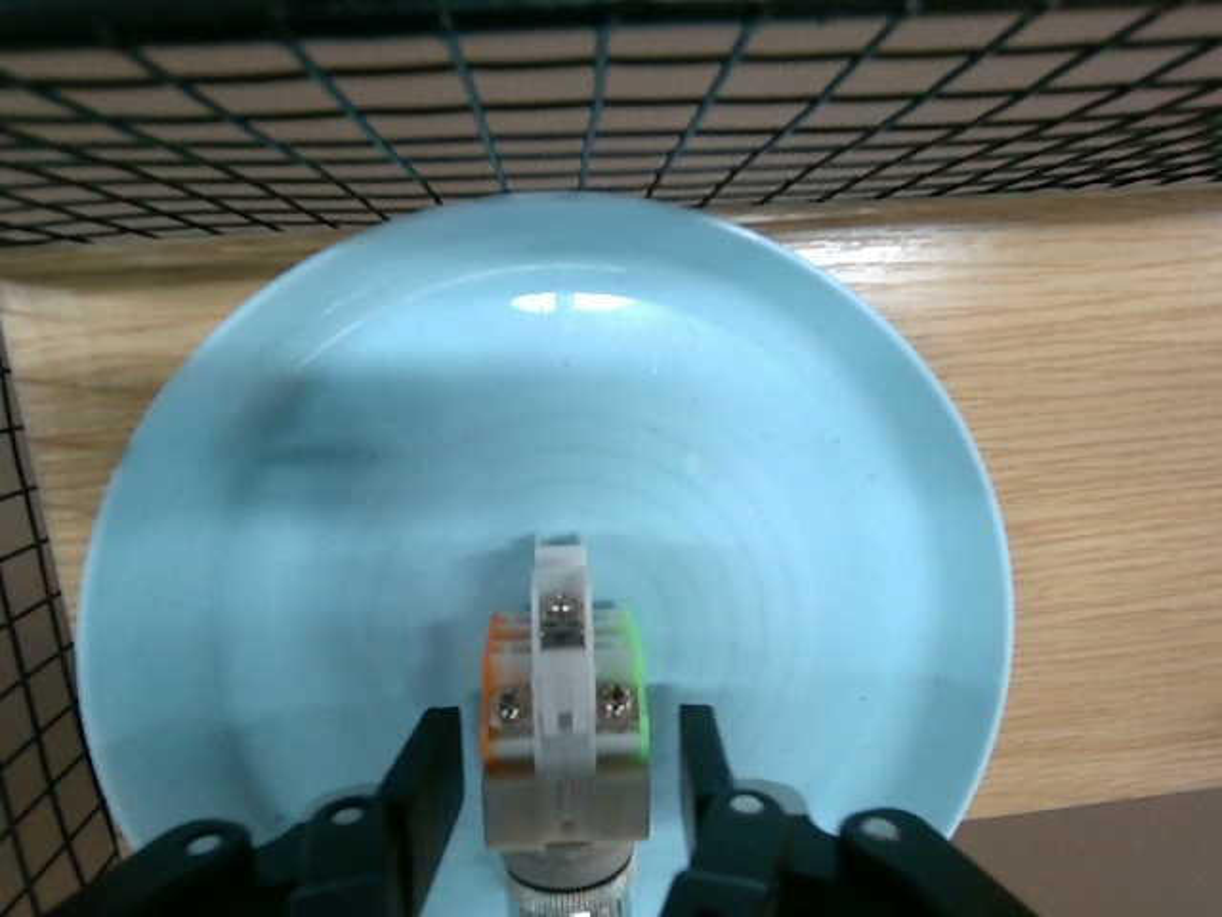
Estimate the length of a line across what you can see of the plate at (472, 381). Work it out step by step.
Physical span ≈ 18.0 cm
Edge pixels: (88, 554), (1007, 554)
Span in pixels = 1007 − 88 = 919 px
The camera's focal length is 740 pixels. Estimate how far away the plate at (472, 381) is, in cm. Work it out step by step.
Depth = focal length × physical span / span in pixels = 740 × 18.0 / 919 = 14.5 cm
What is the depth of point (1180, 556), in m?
0.181
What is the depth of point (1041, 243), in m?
0.163
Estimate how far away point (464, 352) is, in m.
0.147
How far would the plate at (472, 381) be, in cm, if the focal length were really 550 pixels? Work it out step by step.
Depth = focal length × physical span / span in pixels = 550 × 18.0 / 919 = 10.8 cm
